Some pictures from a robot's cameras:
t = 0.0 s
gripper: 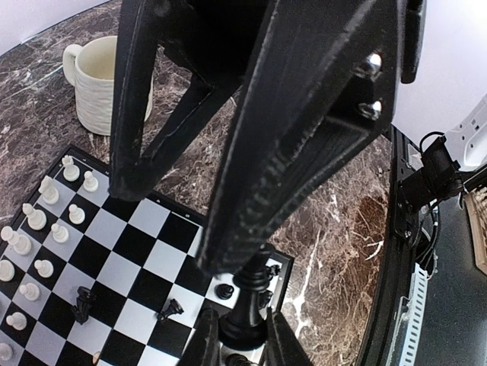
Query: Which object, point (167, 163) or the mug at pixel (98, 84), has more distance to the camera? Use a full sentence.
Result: Comparing the mug at pixel (98, 84) and point (167, 163), the more distant object is the mug at pixel (98, 84).
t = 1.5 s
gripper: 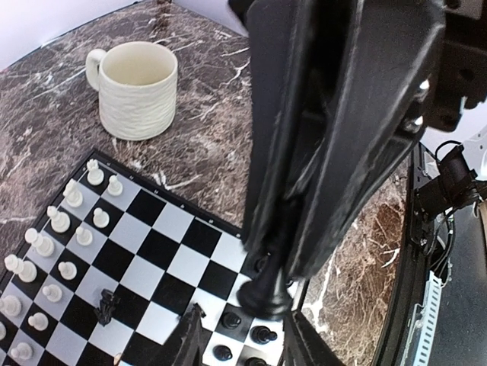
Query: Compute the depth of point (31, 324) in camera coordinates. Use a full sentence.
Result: Point (31, 324) is at a depth of 0.158 m.
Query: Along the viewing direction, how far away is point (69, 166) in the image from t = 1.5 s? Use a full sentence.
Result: The distance from the camera to point (69, 166) in the image from t = 1.5 s is 0.262 m.
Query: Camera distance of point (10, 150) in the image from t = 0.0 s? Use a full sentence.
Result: Point (10, 150) in the image from t = 0.0 s appears at a camera distance of 0.232 m.
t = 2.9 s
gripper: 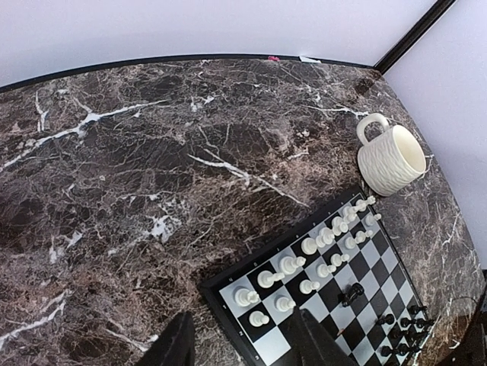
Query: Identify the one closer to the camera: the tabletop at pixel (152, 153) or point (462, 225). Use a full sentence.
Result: Between the tabletop at pixel (152, 153) and point (462, 225), the one more in the foreground is the tabletop at pixel (152, 153).
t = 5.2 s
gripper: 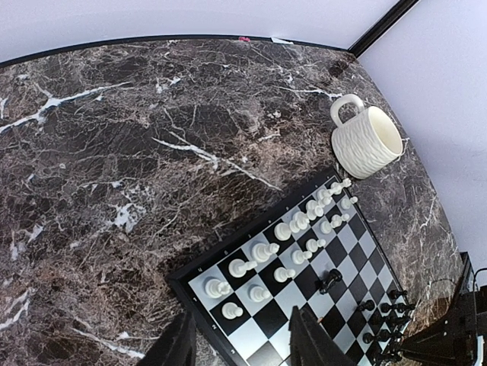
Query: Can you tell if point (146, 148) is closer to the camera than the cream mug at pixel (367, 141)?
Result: yep
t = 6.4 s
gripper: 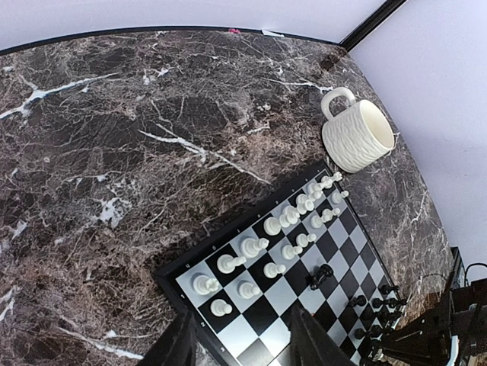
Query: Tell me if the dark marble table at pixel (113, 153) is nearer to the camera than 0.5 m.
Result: yep
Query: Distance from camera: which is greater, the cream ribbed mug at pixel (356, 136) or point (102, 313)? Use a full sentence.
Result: When the cream ribbed mug at pixel (356, 136) and point (102, 313) are compared by camera distance, the farther is the cream ribbed mug at pixel (356, 136).
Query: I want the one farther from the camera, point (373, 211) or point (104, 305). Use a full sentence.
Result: Depth comparison of point (373, 211) and point (104, 305): the farther is point (373, 211).
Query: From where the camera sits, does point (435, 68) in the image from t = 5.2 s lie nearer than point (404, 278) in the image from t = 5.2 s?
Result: nope
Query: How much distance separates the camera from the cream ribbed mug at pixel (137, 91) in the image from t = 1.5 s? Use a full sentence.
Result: The range from the camera to the cream ribbed mug at pixel (137, 91) in the image from t = 1.5 s is 0.241 m.
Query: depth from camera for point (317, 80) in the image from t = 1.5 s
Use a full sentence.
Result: The distance from the camera to point (317, 80) in the image from t = 1.5 s is 0.065 m.
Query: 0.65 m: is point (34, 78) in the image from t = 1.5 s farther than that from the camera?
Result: nope
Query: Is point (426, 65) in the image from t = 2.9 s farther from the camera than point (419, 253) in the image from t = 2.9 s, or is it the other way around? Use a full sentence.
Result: Between point (426, 65) in the image from t = 2.9 s and point (419, 253) in the image from t = 2.9 s, the greater distance from the camera belongs to point (426, 65) in the image from t = 2.9 s.
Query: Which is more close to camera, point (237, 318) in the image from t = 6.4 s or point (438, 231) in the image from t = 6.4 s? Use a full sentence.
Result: For point (237, 318) in the image from t = 6.4 s versus point (438, 231) in the image from t = 6.4 s, closer to the camera is point (237, 318) in the image from t = 6.4 s.
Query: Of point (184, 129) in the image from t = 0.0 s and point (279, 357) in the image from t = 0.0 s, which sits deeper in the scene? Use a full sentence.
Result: Of point (184, 129) in the image from t = 0.0 s and point (279, 357) in the image from t = 0.0 s, the one sitting further away is point (184, 129) in the image from t = 0.0 s.
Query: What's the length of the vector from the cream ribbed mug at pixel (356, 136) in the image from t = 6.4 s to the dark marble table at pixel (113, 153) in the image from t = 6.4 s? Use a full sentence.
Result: The dark marble table at pixel (113, 153) in the image from t = 6.4 s lies at a distance from the cream ribbed mug at pixel (356, 136) in the image from t = 6.4 s of about 0.323 m.
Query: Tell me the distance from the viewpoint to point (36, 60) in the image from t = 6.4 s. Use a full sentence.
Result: Seen from the camera, point (36, 60) in the image from t = 6.4 s lies at a depth of 0.230 m.
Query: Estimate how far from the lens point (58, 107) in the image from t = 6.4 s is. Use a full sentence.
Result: The range from the camera to point (58, 107) in the image from t = 6.4 s is 0.230 m.
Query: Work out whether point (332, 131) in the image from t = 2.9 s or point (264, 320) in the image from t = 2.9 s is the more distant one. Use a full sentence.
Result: Out of point (332, 131) in the image from t = 2.9 s and point (264, 320) in the image from t = 2.9 s, the one further from the camera is point (332, 131) in the image from t = 2.9 s.
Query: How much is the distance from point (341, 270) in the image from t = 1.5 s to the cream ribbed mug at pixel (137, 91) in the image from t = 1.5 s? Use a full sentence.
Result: Between point (341, 270) in the image from t = 1.5 s and the cream ribbed mug at pixel (137, 91) in the image from t = 1.5 s, the distance is 0.314 m.
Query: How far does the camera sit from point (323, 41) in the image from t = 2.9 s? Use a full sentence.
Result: The depth of point (323, 41) in the image from t = 2.9 s is 0.504 m.
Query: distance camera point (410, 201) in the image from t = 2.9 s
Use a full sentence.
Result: The distance from the camera to point (410, 201) in the image from t = 2.9 s is 0.440 m.
